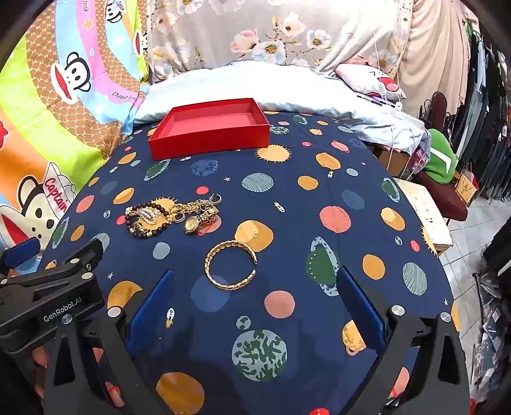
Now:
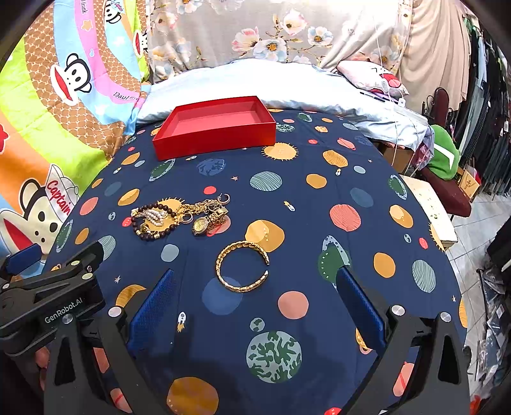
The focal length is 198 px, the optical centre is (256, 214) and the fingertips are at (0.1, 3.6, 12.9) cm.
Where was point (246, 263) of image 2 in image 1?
[234, 262]
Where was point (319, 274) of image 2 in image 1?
[307, 275]
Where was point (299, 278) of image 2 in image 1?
[286, 278]
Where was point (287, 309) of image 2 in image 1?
[274, 308]
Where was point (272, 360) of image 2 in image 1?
[258, 358]
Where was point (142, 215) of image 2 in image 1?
[136, 214]
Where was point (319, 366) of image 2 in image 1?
[306, 365]
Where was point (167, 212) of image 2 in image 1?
[160, 211]
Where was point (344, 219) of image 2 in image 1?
[334, 221]
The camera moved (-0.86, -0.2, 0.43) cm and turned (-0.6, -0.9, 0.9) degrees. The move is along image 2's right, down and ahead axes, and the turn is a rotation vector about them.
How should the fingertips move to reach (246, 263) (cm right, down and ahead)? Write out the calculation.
In image 1: (234, 262)
Lens distortion: small
Corrected for the turn = (234, 262) rotated by (0.6, 0.9, -0.9) degrees = (238, 260)
Shift in x = 238 − 246 = -8 px, too small to triangulate
Estimated depth ≈ 21.2 cm
Right of the camera ≈ -1.1 cm
Down from the camera ≈ 5.4 cm
Offset = (right, down, depth) − fingertips = (-1.1, 5.4, 21.2) − (0.1, 3.6, 12.9) = (-1.2, 1.8, 8.3) cm
Would closing now pinch that exact spot? no
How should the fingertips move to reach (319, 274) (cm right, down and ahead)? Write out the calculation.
In image 1: (307, 275)
Lens distortion: small
Corrected for the turn = (307, 275) rotated by (0.6, 0.9, -0.9) degrees = (311, 272)
Shift in x = 311 − 319 = -8 px, too small to triangulate
Estimated depth ≈ 19.9 cm
Right of the camera ≈ 6.8 cm
Down from the camera ≈ 6.4 cm
Offset = (right, down, depth) − fingertips = (6.8, 6.4, 19.9) − (0.1, 3.6, 12.9) = (6.7, 2.8, 7.0) cm
Would closing now pinch that exact spot? no
